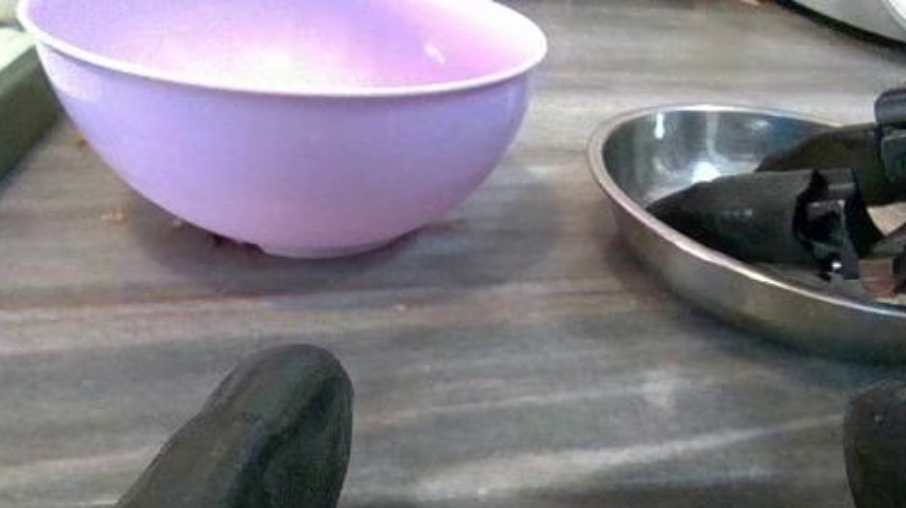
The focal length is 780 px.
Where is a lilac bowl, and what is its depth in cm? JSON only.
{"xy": [282, 105], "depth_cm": 17.5}
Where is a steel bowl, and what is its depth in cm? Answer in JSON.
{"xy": [768, 284], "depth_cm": 20.9}
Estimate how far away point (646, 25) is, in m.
0.57
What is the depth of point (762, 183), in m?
0.22
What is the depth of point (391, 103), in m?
0.18
